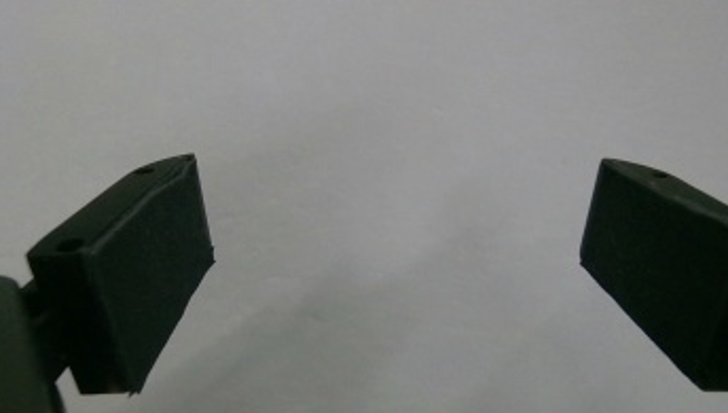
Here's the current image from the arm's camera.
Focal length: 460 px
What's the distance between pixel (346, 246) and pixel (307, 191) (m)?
0.023 meters

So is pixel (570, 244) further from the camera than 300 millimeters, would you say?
nope

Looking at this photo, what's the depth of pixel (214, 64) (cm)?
17.5 centimeters

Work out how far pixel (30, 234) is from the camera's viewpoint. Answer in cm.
13.2 centimeters

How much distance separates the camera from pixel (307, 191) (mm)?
148 millimeters

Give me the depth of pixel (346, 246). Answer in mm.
138 millimeters

